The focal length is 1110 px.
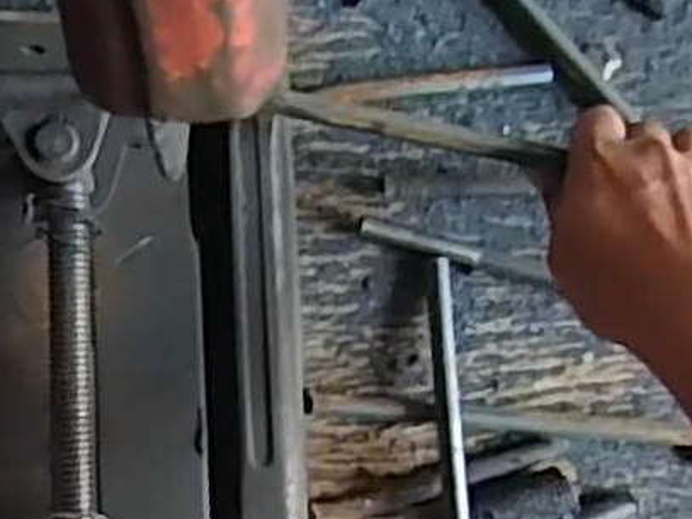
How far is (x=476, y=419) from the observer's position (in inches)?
21.69

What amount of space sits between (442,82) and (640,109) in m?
0.108

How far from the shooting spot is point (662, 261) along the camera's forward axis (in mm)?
415

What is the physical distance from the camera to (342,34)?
581mm

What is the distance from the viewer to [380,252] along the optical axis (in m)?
0.564

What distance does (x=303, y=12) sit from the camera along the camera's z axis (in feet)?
1.905

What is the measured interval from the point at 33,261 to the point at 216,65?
0.349 m

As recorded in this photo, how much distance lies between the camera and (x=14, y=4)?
19.57 inches

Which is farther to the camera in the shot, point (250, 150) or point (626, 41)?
point (626, 41)

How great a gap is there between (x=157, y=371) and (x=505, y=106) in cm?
23.2

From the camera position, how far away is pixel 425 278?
1.842ft

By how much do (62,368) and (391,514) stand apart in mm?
192

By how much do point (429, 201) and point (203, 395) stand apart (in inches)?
6.32

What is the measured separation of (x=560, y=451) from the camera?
552 mm

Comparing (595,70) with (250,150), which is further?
(595,70)

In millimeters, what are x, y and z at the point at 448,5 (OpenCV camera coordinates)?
(54, -133, 588)

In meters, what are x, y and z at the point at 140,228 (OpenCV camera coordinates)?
(-0.091, -0.013, 0.491)

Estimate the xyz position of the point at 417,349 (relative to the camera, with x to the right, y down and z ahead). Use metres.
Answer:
(0.036, 0.046, 0.558)

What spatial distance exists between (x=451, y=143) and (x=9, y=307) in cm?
20.3

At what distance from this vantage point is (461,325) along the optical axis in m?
0.562
